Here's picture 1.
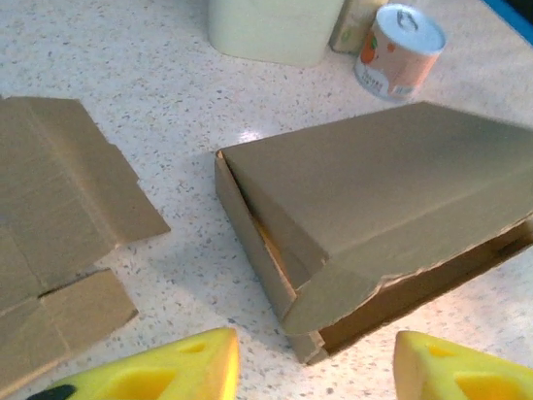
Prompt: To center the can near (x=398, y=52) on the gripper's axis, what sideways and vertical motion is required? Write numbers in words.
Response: Right by eight centimetres and up by five centimetres

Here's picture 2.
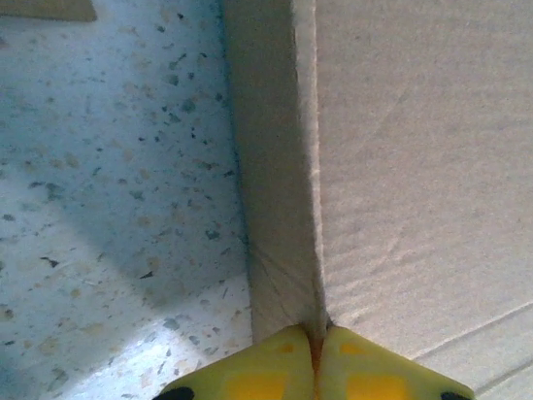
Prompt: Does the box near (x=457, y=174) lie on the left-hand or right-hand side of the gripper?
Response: Right

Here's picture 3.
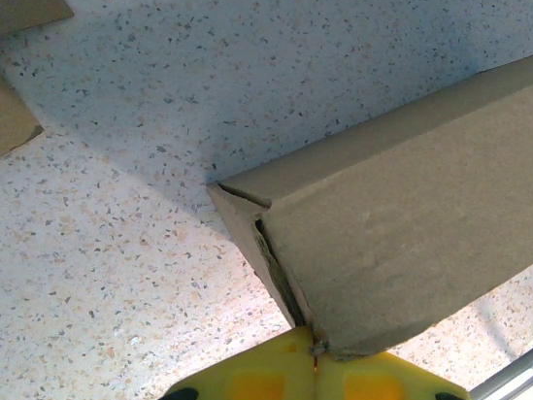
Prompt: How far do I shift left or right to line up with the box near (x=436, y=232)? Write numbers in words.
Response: Right by three centimetres

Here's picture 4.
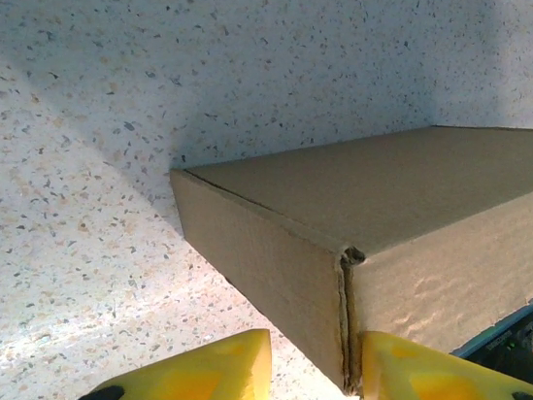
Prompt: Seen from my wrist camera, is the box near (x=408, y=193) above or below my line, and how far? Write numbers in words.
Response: Up by two centimetres

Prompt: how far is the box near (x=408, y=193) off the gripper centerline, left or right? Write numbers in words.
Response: Right by three centimetres

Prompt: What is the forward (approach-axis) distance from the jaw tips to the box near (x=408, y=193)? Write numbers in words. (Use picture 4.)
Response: Five centimetres

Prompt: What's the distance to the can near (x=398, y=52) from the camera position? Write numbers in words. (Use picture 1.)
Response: Thirty-six centimetres

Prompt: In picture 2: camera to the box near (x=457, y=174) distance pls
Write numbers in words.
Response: Seventeen centimetres

